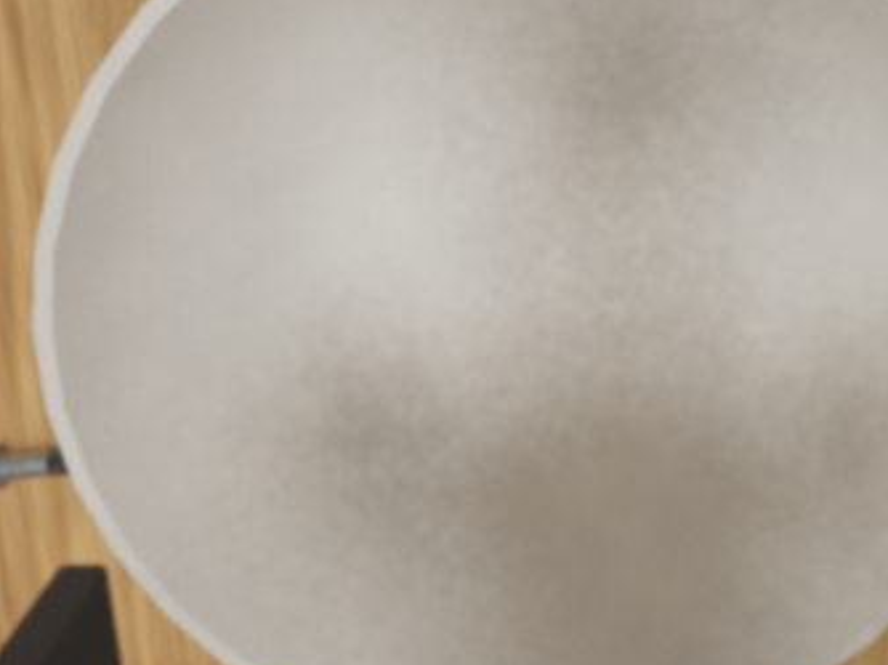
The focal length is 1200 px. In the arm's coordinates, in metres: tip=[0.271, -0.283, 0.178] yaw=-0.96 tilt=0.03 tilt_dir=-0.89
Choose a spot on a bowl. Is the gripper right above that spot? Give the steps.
Bowl: at (535, 288)
Spot straight below the gripper: (565, 213)
Offset right in the picture ≈ -0.006 m
Offset up in the picture ≈ -0.016 m
Picture right, in the arm's axes = (cos(yaw), sin(yaw)) = (cos(-0.96), sin(-0.96)) = (0.574, -0.819)
Picture up, in the arm's axes = (-sin(yaw), cos(yaw)) = (0.819, 0.574)
Move = offset right * picture right + offset up * picture up = -0.006 * (0.574, -0.819) + (-0.016) * (0.819, 0.574) = (-0.017, -0.004) m
Target = tip + move = (0.271, -0.283) + (-0.017, -0.004) = (0.254, -0.287) m
Length of the move = sqrt((-0.017)^2 + (-0.004)^2) = 0.017 m
Lined up (within 0.02 m)? 0.017 < 0.02, so yes
